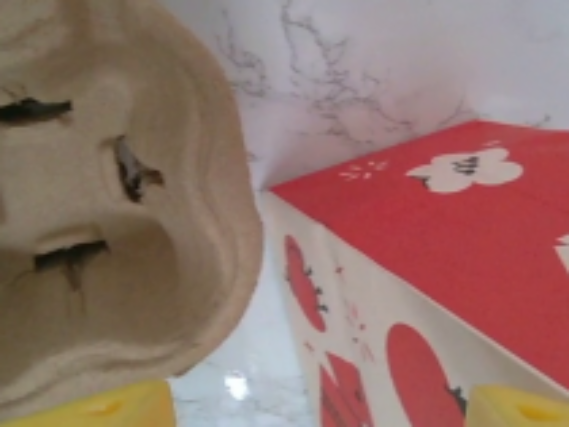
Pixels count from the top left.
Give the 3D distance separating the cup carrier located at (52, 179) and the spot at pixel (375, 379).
4.5 inches
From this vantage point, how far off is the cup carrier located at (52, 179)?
6.8 inches
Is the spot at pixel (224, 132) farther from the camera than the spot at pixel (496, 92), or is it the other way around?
the spot at pixel (496, 92)
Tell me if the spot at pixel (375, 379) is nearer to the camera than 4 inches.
no
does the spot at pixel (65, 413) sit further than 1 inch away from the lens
yes
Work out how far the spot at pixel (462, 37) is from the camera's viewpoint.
9.5 inches
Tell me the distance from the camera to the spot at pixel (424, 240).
5.7 inches
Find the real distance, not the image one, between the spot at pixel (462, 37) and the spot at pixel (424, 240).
5.4 inches
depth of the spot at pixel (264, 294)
9.4 inches
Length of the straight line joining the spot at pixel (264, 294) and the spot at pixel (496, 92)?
5.6 inches
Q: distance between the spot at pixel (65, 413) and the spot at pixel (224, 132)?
3.2 inches
